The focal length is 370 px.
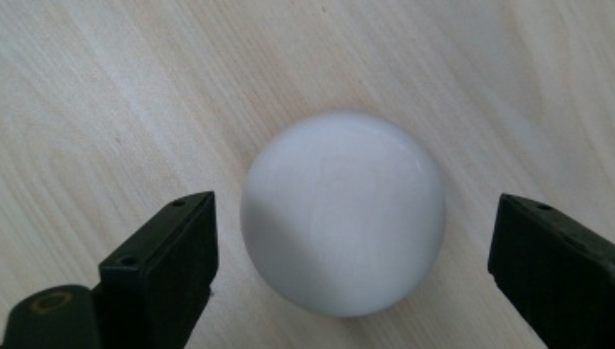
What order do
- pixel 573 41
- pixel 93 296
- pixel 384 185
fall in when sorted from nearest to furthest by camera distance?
pixel 93 296 < pixel 384 185 < pixel 573 41

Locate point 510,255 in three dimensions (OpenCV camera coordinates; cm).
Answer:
(4.9, 1.9, 8.5)

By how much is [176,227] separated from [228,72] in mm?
83

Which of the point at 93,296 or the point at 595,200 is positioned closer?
the point at 93,296

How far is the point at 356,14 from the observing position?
14.1 centimetres

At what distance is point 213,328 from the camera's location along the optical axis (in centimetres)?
14.7

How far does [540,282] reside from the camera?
0.075m

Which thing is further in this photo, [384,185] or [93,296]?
[384,185]

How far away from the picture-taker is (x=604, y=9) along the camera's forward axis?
0.459 ft

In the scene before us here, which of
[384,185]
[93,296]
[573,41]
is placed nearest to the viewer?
[93,296]

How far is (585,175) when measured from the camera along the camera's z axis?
14.4cm

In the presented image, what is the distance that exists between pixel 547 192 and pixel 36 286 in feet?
0.688

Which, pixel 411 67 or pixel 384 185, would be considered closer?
pixel 384 185

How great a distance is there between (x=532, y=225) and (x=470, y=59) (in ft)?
0.283

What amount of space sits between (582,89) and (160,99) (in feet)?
0.546

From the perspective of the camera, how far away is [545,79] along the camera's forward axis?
5.58 inches

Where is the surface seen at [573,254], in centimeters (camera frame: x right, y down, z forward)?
(5.0, 1.5, 6.6)

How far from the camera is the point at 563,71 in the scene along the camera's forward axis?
141 mm

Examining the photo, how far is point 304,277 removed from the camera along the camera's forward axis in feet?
0.359

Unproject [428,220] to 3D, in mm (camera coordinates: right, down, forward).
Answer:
(36, 14, 109)

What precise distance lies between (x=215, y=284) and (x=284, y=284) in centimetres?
4.8

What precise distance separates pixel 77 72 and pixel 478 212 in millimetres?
167

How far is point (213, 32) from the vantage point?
0.464ft
